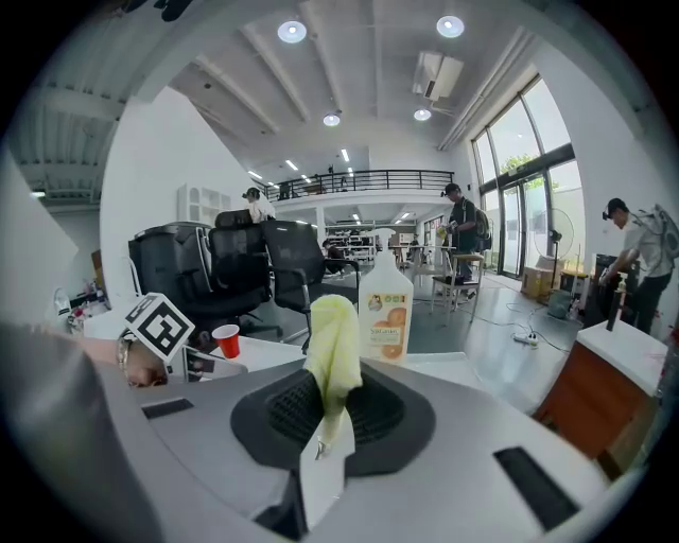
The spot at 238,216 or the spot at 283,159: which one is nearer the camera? The spot at 238,216 sits closer.
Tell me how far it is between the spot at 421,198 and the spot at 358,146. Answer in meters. About 3.07 m apart.
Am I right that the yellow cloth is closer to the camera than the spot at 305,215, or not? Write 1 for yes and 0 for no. 1
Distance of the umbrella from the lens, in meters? This photo doesn't show any umbrella.
